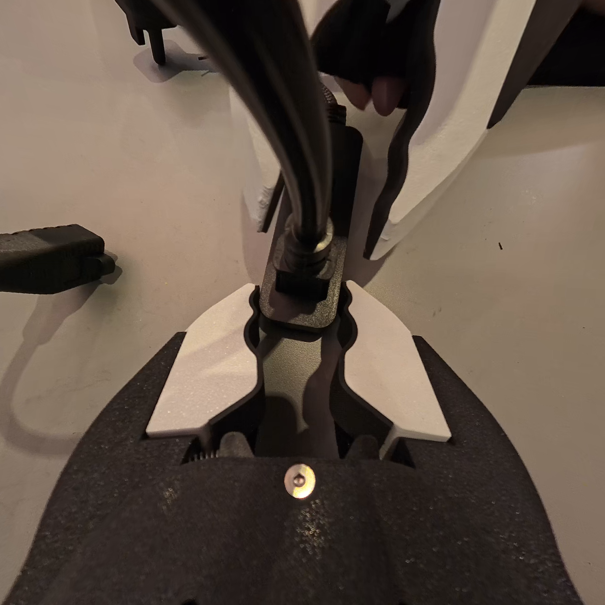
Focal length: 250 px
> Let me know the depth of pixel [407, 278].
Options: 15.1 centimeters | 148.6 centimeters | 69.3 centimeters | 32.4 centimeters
15.1 centimeters
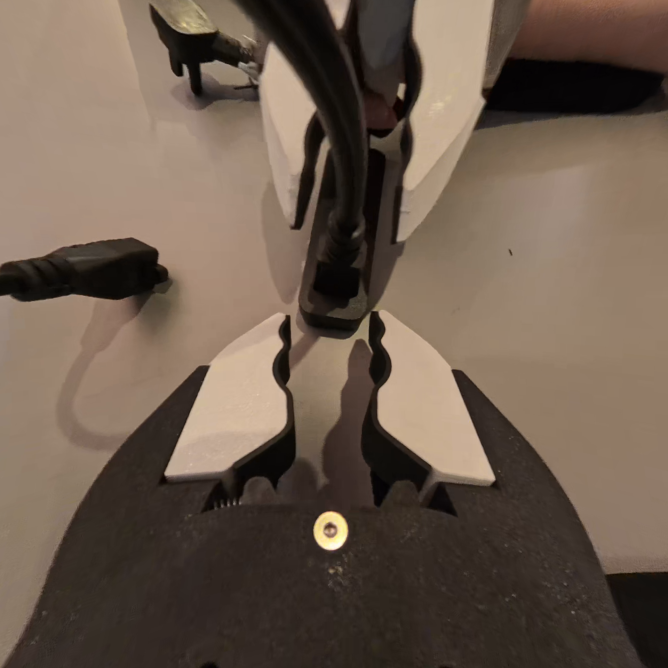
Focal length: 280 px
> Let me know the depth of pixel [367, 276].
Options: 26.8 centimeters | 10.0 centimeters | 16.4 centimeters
16.4 centimeters
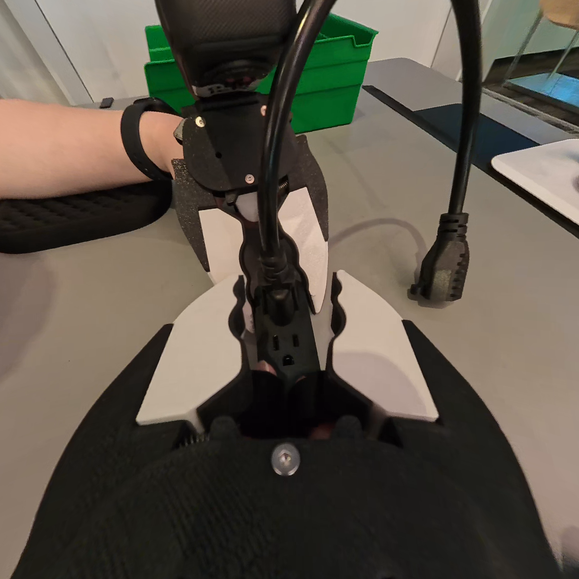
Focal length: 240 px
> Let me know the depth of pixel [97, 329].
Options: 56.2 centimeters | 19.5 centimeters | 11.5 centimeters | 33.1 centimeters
19.5 centimeters
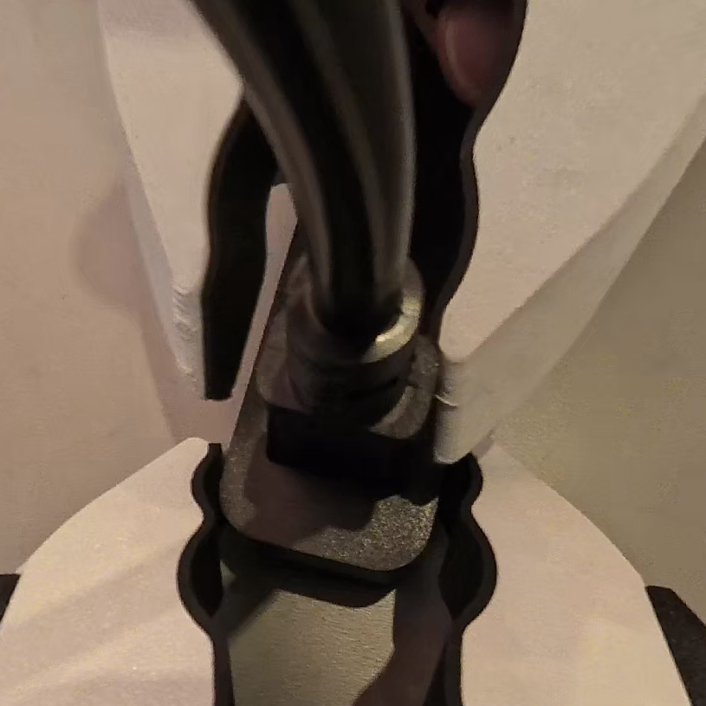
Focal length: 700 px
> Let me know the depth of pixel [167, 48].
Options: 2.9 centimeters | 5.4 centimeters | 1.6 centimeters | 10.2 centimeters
10.2 centimeters
